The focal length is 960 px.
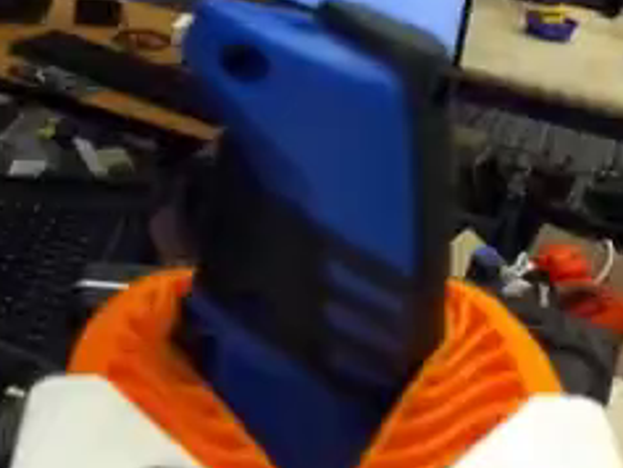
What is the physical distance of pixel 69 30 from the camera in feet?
6.032

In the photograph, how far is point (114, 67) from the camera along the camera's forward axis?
1.662 m

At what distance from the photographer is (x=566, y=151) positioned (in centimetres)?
356.2

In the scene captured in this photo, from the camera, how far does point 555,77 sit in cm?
225.2

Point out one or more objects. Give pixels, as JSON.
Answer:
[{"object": "barrel", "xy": [316, 230]}]

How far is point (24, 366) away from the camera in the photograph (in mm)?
411
